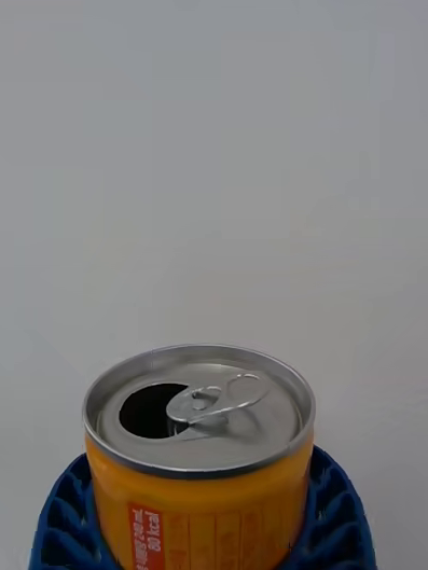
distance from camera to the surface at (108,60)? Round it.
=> 8 in
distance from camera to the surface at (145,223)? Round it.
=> 8 in
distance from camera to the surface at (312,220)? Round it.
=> 7 in
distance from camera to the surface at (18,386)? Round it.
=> 12 in
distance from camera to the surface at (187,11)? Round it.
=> 7 in
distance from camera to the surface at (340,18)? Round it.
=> 6 in
